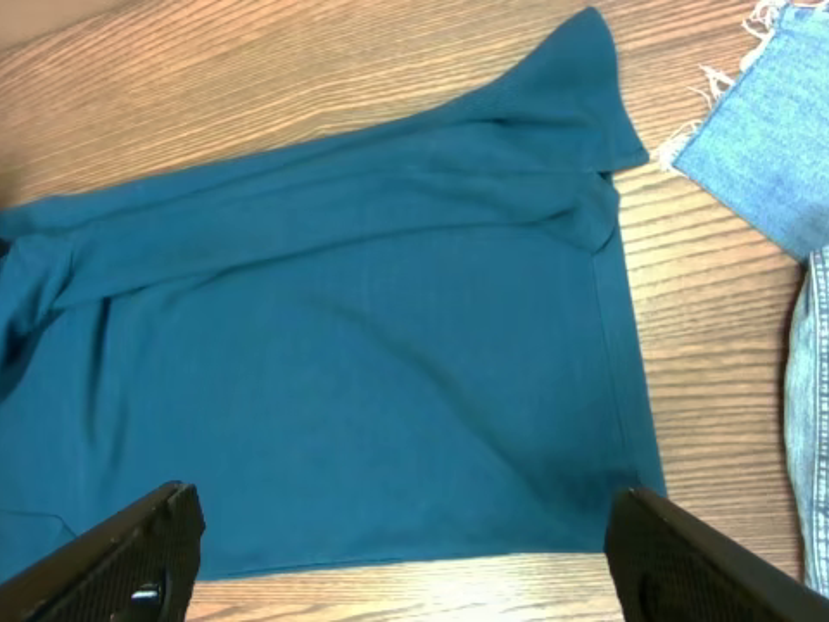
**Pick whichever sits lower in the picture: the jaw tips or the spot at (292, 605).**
the spot at (292, 605)

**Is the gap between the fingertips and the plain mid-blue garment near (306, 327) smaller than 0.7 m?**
yes

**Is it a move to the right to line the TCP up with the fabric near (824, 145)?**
yes

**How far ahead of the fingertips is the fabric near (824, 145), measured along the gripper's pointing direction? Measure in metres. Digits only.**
0.288

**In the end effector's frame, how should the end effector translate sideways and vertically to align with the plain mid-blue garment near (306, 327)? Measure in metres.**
left: 0.079; down: 0.129

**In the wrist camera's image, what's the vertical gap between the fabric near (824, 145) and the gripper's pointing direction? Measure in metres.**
up: 0.019

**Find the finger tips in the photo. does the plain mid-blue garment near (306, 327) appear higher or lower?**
higher

